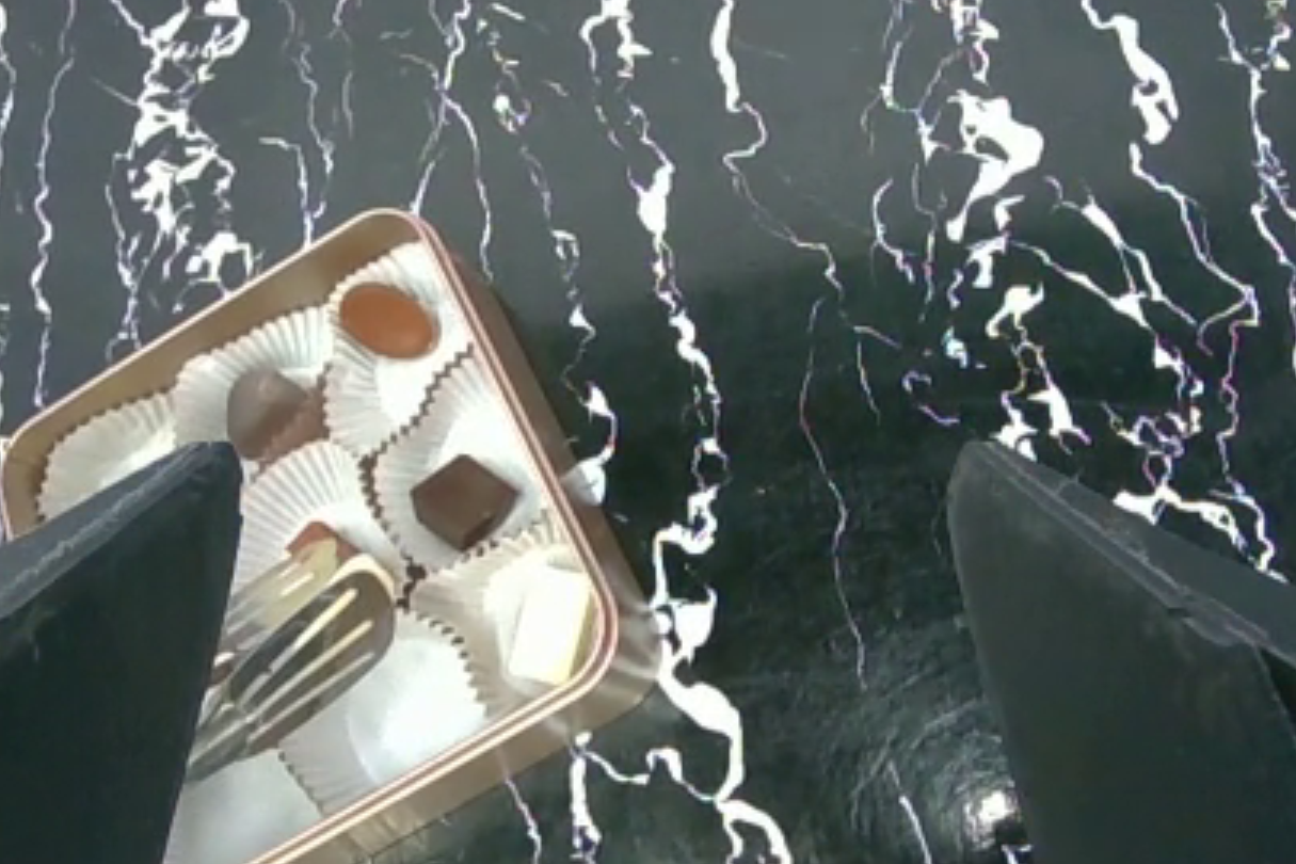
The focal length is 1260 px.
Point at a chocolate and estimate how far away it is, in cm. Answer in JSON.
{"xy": [459, 500], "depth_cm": 43.3}
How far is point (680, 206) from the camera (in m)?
0.469
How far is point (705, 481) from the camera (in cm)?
42.8
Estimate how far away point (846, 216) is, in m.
0.448
